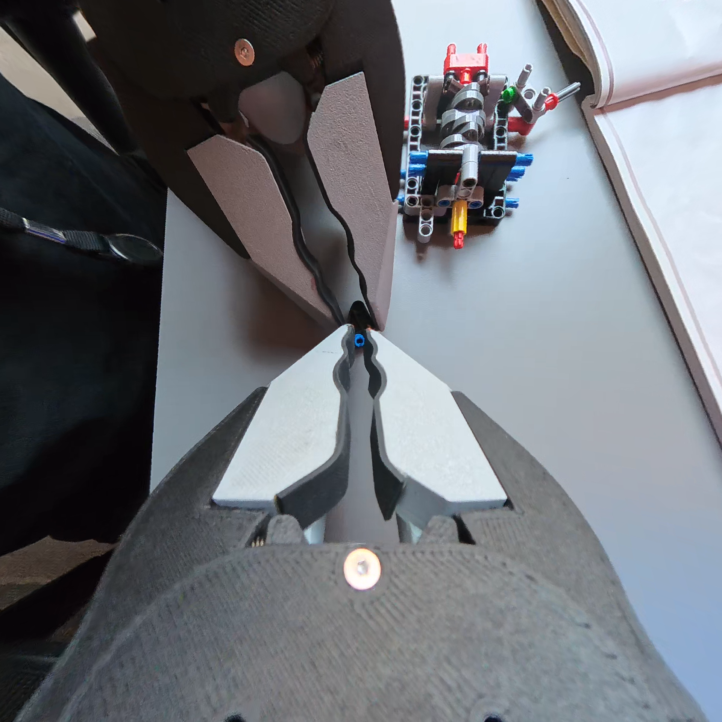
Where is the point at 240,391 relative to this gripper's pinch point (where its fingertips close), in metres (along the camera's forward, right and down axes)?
(0.018, -0.068, 0.031)

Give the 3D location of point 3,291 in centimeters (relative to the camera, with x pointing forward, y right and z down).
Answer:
(15.3, -18.0, -3.5)

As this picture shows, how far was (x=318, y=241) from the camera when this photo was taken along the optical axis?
0.591 ft

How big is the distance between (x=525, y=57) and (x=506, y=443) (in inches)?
9.62

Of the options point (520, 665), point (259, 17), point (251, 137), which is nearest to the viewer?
point (520, 665)

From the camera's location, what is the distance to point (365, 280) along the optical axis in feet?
0.449

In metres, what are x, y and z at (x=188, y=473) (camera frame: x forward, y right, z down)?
(0.069, -0.039, 0.026)

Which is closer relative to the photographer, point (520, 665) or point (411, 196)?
point (520, 665)

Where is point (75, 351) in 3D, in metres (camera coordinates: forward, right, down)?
(0.178, -0.168, -0.006)

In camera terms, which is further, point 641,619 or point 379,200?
point 641,619

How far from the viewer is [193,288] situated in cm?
18.1

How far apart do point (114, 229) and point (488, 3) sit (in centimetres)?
28.3

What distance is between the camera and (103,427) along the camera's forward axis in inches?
7.61

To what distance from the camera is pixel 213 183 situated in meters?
0.113

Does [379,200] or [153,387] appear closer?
[379,200]

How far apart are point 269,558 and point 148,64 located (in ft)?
0.449

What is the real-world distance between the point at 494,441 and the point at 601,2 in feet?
0.875

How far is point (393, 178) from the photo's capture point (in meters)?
0.116

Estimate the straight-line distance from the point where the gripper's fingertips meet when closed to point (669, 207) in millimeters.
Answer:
182

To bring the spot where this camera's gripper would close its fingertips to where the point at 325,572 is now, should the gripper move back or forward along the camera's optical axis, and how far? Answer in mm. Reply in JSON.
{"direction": "back", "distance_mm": 104}

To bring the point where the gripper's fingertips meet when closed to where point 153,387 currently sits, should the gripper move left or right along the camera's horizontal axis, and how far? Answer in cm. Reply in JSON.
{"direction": "left", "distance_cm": 14.8}

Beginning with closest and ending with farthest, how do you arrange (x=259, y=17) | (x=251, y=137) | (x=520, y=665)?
(x=520, y=665), (x=259, y=17), (x=251, y=137)

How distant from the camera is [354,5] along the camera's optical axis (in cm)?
9.0

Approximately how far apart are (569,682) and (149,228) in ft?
0.990

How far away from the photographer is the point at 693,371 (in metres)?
0.156

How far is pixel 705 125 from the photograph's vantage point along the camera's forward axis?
0.554 feet

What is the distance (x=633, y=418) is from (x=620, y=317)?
0.176 ft
